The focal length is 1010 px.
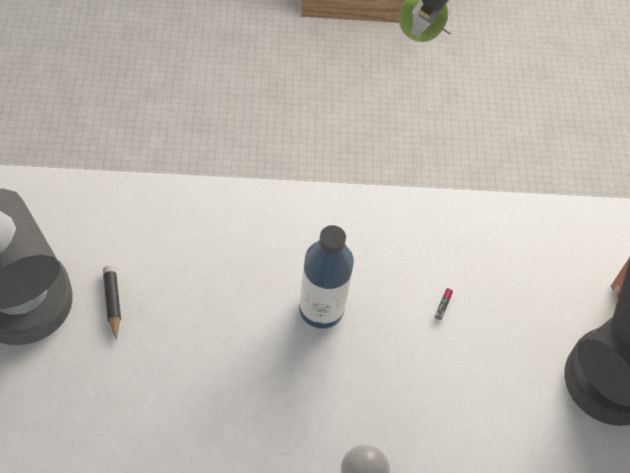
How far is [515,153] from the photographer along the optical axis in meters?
2.522

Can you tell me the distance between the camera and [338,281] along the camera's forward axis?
1.169 m

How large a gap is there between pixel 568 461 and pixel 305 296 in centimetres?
37.1

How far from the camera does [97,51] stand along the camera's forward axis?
2.603 m

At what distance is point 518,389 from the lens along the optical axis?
124.3 cm

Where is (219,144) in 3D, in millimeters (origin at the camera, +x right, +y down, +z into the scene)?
(-233, -226, 2475)

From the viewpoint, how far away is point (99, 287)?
1.278 metres

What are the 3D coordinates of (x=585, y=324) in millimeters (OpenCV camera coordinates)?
(349, 113, 1297)

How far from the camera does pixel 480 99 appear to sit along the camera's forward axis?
260.8 centimetres

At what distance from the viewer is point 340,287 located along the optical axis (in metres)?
1.186

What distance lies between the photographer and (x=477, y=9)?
277.4cm

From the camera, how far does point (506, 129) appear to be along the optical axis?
2560 mm

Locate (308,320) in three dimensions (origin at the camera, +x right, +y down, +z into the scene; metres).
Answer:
(-0.008, 0.105, 1.262)

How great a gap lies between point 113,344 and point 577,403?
0.572 metres

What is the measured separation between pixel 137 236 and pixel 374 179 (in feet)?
3.933
